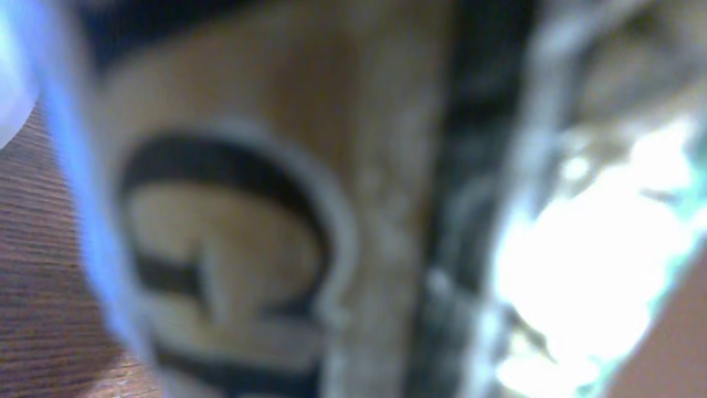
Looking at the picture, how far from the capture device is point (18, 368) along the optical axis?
112mm

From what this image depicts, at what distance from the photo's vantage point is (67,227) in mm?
132

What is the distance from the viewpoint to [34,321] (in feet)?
0.39

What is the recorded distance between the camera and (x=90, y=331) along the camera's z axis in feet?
0.43

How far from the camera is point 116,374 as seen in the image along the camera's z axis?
0.14 metres

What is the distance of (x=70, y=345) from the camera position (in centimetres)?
12.5
